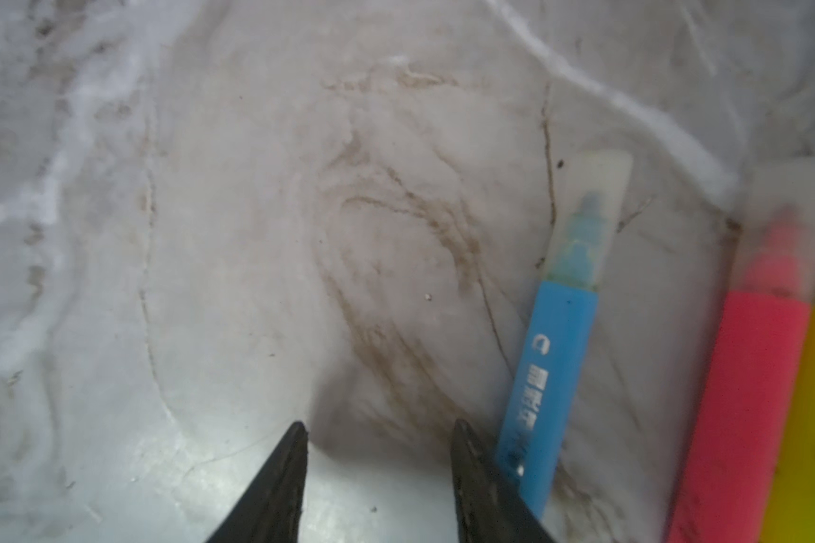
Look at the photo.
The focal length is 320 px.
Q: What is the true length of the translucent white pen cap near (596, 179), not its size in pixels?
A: 4.1 cm
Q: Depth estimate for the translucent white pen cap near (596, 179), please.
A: 9.8 cm
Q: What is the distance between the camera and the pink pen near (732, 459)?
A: 8.3 cm
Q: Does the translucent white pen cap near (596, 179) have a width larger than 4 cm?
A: no
